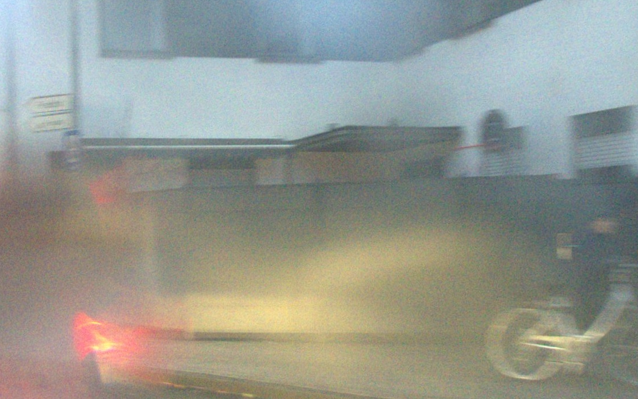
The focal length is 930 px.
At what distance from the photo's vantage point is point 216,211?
12309 millimetres

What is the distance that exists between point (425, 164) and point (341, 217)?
259 inches

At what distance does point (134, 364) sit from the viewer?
1039 centimetres

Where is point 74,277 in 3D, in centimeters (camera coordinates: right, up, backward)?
(-390, -118, -1455)

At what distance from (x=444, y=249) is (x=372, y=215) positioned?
99 cm

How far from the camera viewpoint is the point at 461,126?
54.4 feet

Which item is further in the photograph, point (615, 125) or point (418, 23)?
point (418, 23)

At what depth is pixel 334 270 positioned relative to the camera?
12.0 meters

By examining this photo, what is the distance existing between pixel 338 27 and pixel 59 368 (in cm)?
1016

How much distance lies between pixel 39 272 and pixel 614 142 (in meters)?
9.20

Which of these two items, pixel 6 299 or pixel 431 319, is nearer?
pixel 431 319

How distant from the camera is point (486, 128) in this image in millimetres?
15928

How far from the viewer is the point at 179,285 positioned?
12.5m

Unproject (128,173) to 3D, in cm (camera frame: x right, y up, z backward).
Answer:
(-355, 48, -1719)

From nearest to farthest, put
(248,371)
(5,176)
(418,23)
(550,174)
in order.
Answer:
(248,371) < (550,174) < (5,176) < (418,23)

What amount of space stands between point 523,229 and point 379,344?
7.34 feet

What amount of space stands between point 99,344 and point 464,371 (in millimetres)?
4902

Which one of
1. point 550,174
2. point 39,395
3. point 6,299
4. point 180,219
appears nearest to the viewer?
point 39,395

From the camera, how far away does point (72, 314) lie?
574 inches

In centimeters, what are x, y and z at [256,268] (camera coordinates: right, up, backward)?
(-82, -87, -1217)

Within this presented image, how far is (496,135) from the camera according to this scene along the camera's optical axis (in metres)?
14.4

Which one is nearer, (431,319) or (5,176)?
(431,319)

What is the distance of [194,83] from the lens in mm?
17662
